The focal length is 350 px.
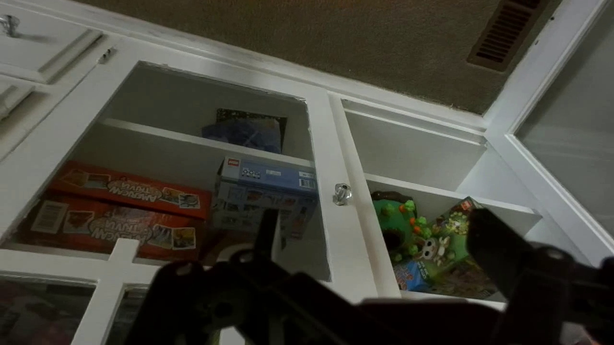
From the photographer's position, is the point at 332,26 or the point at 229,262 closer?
the point at 229,262

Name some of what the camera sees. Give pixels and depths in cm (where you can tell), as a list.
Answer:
- glass knob (342, 194)
- floor vent (506, 33): 99.0 cm

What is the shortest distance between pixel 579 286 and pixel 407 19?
3.169 feet

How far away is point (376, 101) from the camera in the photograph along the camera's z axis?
1.017 m

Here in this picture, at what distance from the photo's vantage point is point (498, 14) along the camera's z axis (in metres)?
0.950

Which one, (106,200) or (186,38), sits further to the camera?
(186,38)

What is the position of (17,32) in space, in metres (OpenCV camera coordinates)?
(-0.541, -0.265, 0.653)

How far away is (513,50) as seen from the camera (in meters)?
1.027

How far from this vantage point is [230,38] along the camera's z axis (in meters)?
0.939

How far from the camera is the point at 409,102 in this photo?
3.540 feet

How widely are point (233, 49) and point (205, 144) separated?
1.305 feet

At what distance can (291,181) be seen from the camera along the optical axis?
2.245 ft

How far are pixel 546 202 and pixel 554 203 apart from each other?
22 millimetres

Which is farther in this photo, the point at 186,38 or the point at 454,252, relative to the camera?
the point at 186,38

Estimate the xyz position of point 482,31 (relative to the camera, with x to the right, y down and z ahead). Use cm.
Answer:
(48.2, -40.1, 98.1)

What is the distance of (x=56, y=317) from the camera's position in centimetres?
44.4

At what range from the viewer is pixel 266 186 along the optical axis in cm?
66.3

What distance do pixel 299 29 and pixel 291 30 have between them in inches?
0.86
